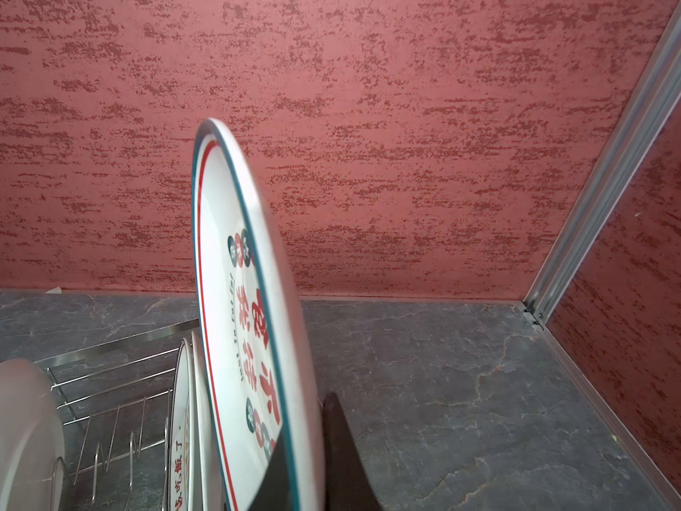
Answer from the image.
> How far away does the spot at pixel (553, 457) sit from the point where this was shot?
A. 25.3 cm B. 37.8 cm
B. 37.8 cm
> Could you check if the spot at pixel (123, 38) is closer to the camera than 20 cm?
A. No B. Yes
A. No
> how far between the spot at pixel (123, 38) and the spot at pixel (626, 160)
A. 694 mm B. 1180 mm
A. 694 mm
